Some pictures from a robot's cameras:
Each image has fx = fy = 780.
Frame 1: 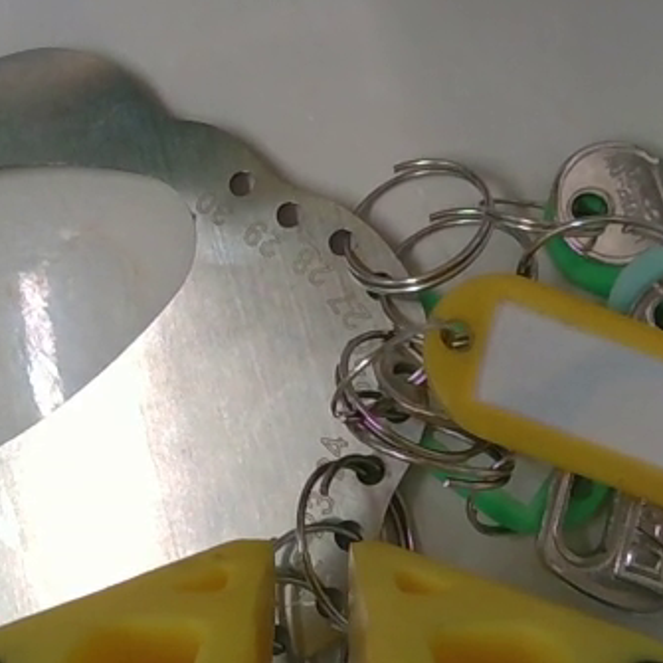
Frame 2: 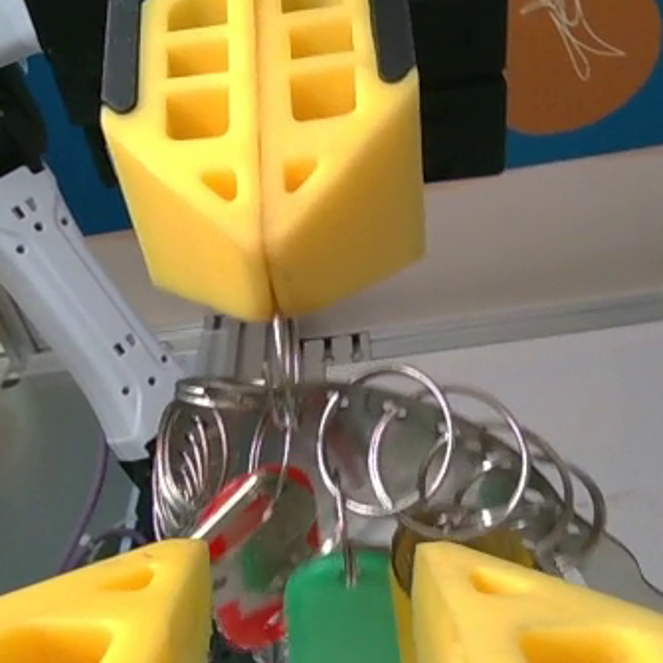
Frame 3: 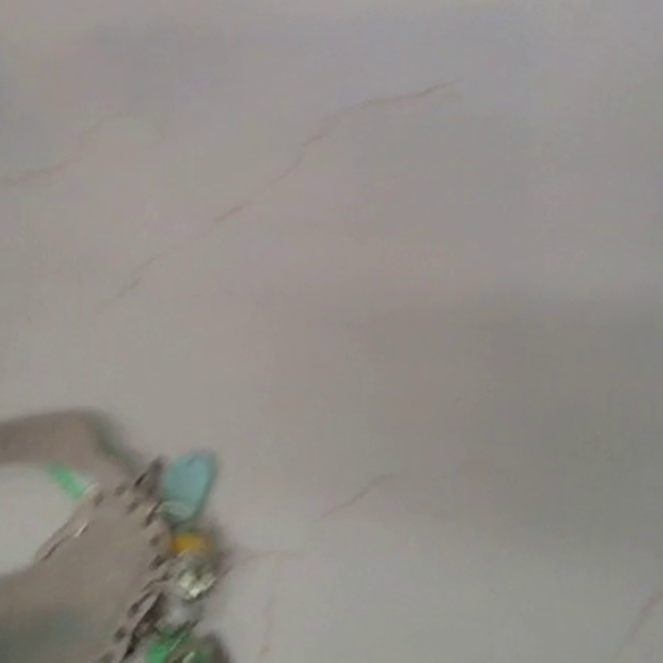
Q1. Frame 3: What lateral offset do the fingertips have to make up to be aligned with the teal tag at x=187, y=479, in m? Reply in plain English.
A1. To be in line with the teal tag at x=187, y=479, the fingertips should slide 0.052 m left.

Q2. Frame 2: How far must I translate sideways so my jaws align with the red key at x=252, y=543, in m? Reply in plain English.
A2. The left/right displacement of the red key at x=252, y=543 relative to the tool tip is 0.009 m left.

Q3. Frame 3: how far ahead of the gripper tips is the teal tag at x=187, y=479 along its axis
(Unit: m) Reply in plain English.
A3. The approach depth from the fingertips to the teal tag at x=187, y=479 is about 0.191 m.

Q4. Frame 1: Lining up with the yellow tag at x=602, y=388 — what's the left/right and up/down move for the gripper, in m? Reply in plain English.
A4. In the plane perpendicular to the gripper's axis, the tool must move to align with the yellow tag at x=602, y=388 by 0.036 m right and 0.019 m up.

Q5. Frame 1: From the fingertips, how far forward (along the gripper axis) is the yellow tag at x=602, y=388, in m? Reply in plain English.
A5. The forward offset of the yellow tag at x=602, y=388 from the gripper's fingertips along the approach axis is 0.013 m.

